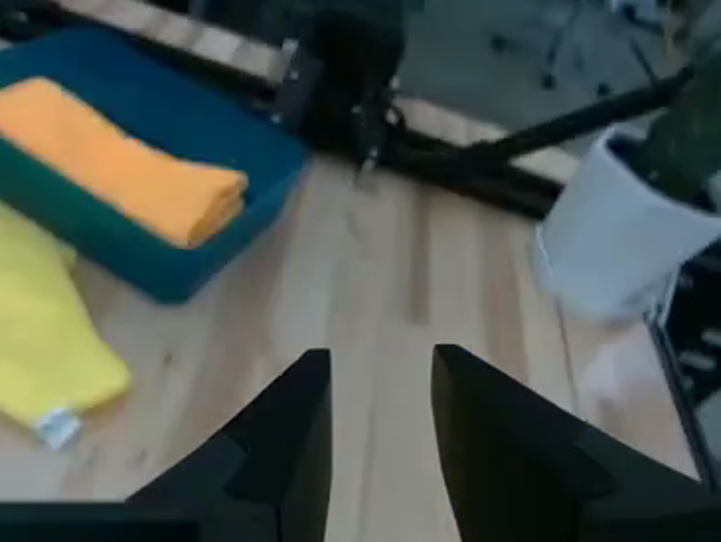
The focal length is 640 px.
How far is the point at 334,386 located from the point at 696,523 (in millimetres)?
426

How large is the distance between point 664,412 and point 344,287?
0.975ft

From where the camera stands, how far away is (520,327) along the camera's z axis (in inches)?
22.99

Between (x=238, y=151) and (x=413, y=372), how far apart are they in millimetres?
249

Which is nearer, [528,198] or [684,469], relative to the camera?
[684,469]

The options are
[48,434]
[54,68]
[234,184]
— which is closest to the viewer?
[48,434]

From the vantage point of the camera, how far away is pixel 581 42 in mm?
3927

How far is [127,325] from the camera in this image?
0.435 meters

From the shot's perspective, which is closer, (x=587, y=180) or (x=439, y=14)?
(x=587, y=180)

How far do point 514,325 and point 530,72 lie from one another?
3181 millimetres

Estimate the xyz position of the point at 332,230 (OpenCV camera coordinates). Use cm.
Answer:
(-2.6, -3.7, 58.9)

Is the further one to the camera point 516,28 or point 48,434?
point 516,28

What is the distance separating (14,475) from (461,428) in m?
0.334

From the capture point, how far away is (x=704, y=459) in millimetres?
542

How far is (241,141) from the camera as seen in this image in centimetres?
56.5

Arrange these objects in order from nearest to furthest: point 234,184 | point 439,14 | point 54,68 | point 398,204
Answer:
point 234,184 → point 54,68 → point 398,204 → point 439,14

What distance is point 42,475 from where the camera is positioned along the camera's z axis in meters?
0.344

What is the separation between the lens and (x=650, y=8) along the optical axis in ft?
12.529

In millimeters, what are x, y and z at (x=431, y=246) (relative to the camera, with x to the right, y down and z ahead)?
(68, -24, 624)

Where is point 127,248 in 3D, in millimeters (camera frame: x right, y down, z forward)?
(-163, -16, 438)

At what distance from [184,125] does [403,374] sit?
0.305 m

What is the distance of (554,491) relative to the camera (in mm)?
63

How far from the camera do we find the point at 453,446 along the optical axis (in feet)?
0.306
